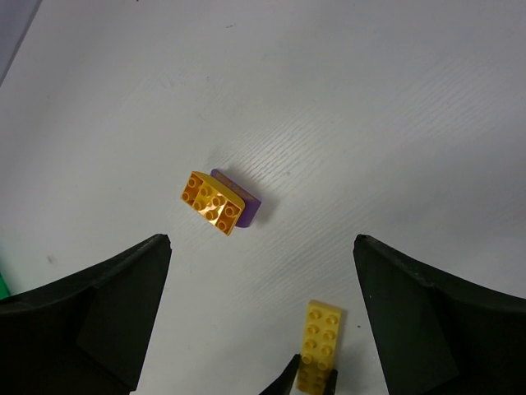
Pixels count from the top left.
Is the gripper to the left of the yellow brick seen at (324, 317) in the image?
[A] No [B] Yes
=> B
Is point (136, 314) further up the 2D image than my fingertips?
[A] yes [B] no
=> B
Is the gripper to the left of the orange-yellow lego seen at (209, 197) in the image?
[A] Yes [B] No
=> B
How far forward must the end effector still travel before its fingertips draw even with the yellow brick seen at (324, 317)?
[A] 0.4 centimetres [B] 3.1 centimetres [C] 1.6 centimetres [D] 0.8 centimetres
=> B
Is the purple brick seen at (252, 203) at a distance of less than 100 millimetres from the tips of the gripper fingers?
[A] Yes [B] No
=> B
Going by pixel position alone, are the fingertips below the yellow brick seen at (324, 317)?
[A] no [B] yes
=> A
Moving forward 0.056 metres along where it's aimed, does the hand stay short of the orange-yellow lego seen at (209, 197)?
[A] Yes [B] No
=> A
